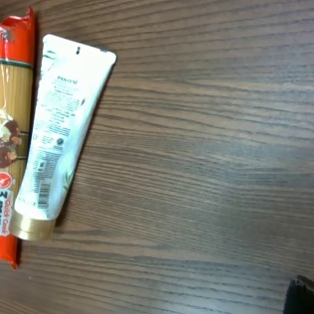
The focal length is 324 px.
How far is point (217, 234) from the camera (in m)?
0.305
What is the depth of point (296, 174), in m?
0.275
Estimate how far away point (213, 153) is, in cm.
30.3
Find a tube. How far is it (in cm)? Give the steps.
Position in the image: (56, 118)
Edges: (24, 238), (81, 44)
Apparent size = √((81 - 24)² + (238 - 44)²) = 202 px
True size ≈ 21.4 cm
Distance from the camera = focal length · true size / apparent size = 324 · 21.4 / 202 = 34.3 cm
